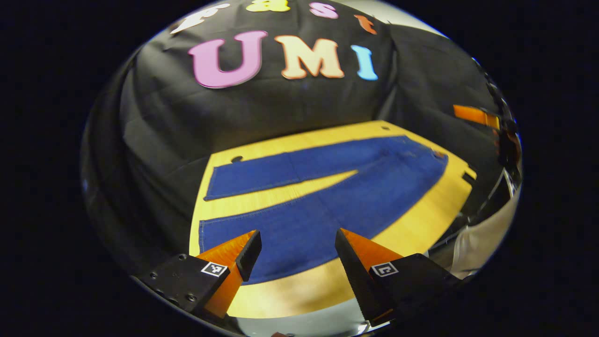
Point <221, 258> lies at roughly 79 millimetres from the camera.
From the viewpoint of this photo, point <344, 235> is 126 millimetres away.
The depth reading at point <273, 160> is 476 millimetres.
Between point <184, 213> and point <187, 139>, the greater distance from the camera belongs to point <184, 213>.
